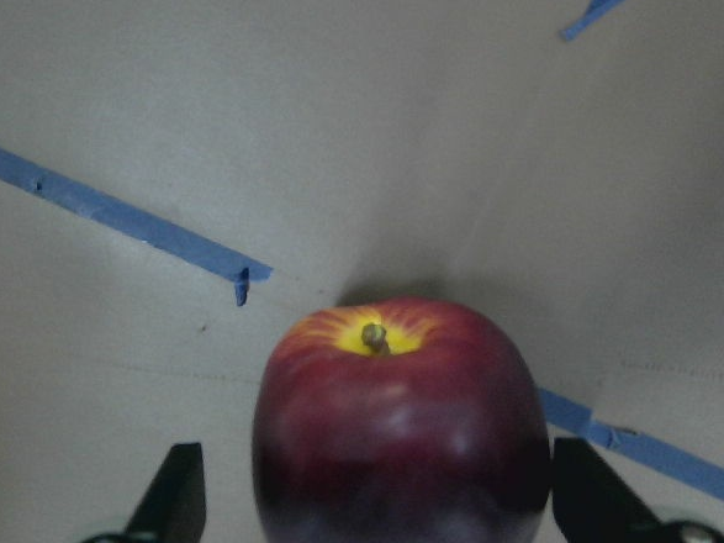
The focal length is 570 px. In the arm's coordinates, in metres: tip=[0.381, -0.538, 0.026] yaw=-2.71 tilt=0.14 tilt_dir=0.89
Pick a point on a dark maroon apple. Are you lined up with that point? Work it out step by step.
Dark maroon apple: pixel (399, 426)
Where the gripper would land: (374, 453)
Error right in the image: about 0.008 m
Error up in the image: about 0.024 m
Image right, in the arm's axes = (cos(yaw), sin(yaw)) = (cos(-2.71), sin(-2.71)) = (-0.908, -0.418)
Image up, in the arm's axes = (-sin(yaw), cos(yaw)) = (0.418, -0.908)
Move = error right * image right + error up * image up = 0.008 * (-0.908, -0.418) + 0.024 * (0.418, -0.908) = (0.003, -0.025) m
Target = tip + move = (0.381, -0.538) + (0.003, -0.025) = (0.384, -0.563) m
Distance to move = sqrt(0.003^2 + (-0.025)^2) = 0.025 m
Lined up (within 0.02 m)? 0.025 >= 0.02, so no
